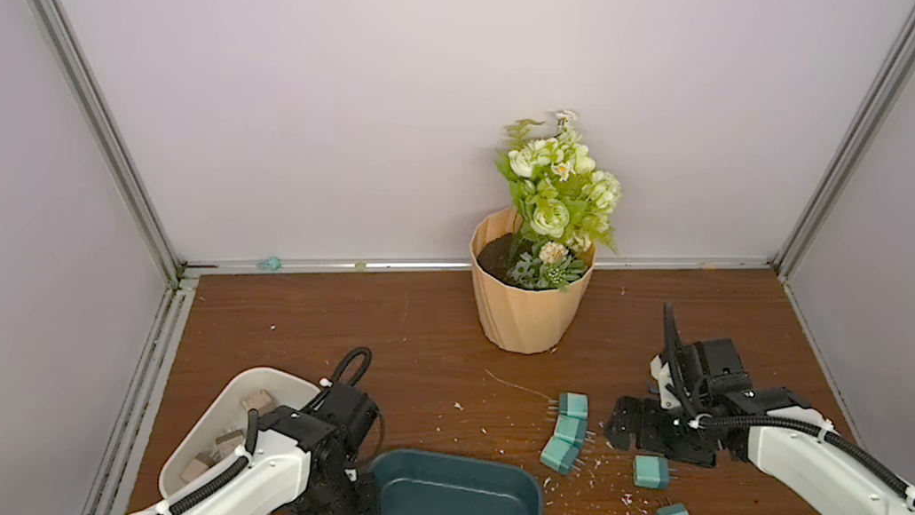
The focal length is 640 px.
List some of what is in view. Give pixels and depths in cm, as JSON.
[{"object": "artificial green flower plant", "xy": [564, 206], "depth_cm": 92.4}, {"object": "peach ribbed flower pot", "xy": [515, 316], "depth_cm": 99.9}]
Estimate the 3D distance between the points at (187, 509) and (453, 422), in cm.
57.0
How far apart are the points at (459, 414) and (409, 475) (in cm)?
14.0
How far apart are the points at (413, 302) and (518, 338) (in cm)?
23.3
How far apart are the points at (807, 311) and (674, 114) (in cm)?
49.5
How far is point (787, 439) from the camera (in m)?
0.584
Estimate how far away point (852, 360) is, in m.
1.134
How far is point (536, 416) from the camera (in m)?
1.028
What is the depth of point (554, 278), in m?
0.956
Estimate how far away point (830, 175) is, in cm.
108.0
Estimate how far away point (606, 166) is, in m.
1.083
